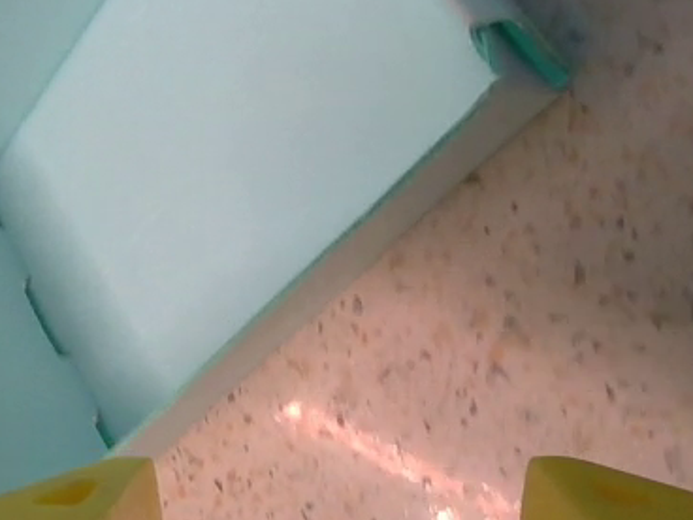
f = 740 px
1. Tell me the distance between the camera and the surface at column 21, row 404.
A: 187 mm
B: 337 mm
A
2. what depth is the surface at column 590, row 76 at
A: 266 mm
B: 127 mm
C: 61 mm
B
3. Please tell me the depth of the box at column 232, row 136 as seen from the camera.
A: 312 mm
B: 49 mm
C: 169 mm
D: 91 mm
C
